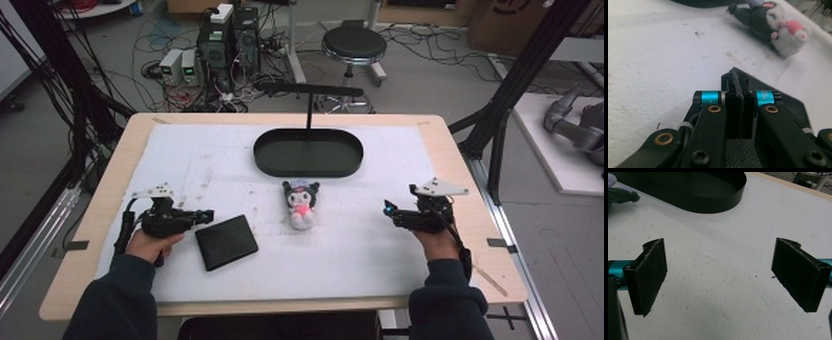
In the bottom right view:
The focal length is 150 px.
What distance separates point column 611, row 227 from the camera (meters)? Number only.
0.199
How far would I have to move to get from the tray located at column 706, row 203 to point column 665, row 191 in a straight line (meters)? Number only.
0.069
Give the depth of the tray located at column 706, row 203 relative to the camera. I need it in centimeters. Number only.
23.3
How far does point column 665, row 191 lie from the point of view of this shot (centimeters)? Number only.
23.5
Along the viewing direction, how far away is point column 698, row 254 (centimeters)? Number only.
19.4
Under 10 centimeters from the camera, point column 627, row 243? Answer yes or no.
No
